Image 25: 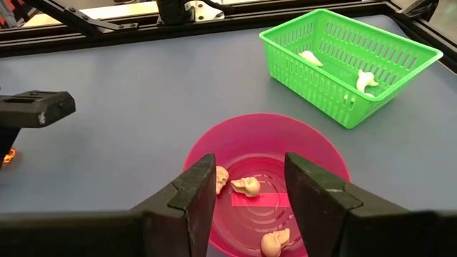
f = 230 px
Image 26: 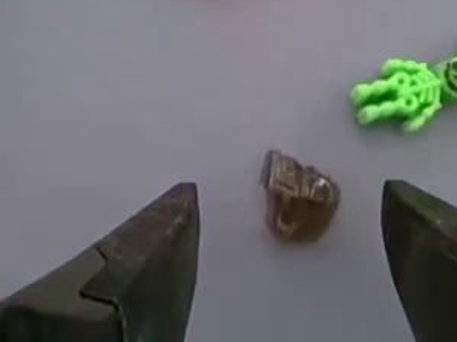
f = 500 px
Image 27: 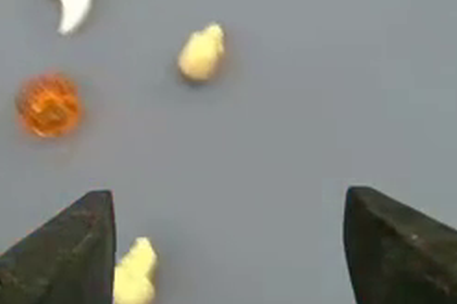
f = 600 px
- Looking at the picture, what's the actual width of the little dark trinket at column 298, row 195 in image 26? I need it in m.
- I'd put it at 0.019m.
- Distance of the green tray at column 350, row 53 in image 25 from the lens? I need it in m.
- Somewhere near 0.295m.
